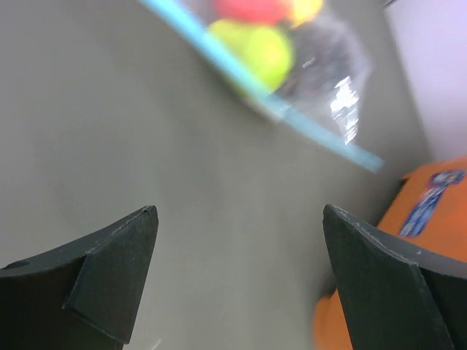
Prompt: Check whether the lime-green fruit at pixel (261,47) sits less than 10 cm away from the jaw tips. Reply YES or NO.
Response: NO.

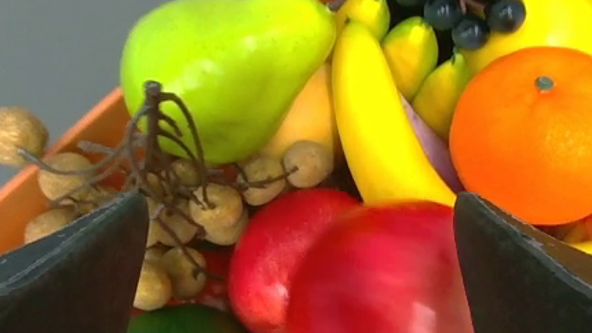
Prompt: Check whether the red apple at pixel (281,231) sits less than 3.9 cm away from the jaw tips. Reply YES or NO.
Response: NO.

